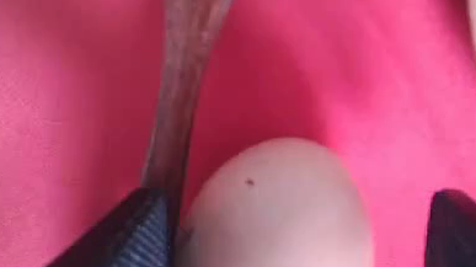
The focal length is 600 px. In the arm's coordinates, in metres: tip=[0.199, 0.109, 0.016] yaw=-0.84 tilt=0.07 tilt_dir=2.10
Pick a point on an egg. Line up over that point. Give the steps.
Egg: pixel (274, 266)
Spot straight below the gripper: (292, 225)
Error right in the picture ≈ -0.003 m
Error up in the picture ≈ 0.000 m
Picture right, in the arm's axes = (cos(yaw), sin(yaw)) = (cos(-0.84), sin(-0.84)) = (0.667, -0.745)
Picture up, in the arm's axes = (-sin(yaw), cos(yaw)) = (0.745, 0.667)
Move = error right * picture right + error up * picture up = -0.003 * (0.667, -0.745) + 0.000 * (0.745, 0.667) = (-0.002, 0.002) m
Target = tip + move = (0.199, 0.109) + (-0.002, 0.002) = (0.197, 0.111) m
Length of the move = sqrt((-0.002)^2 + 0.002^2) = 0.003 m
Lined up already (within 0.02 m)? 0.003 < 0.02, so yes
